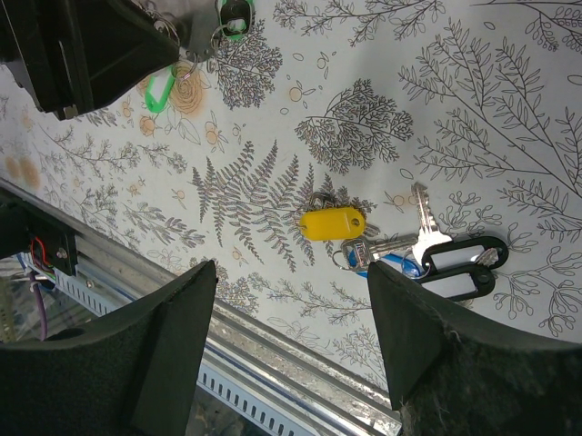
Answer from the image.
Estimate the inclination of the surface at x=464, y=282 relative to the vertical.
Roughly 86 degrees.
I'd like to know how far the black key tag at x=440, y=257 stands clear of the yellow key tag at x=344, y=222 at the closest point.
Roughly 4.0 cm.
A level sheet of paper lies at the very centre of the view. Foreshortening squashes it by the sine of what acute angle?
Roughly 54 degrees.
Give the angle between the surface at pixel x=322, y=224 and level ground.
Roughly 1 degree.
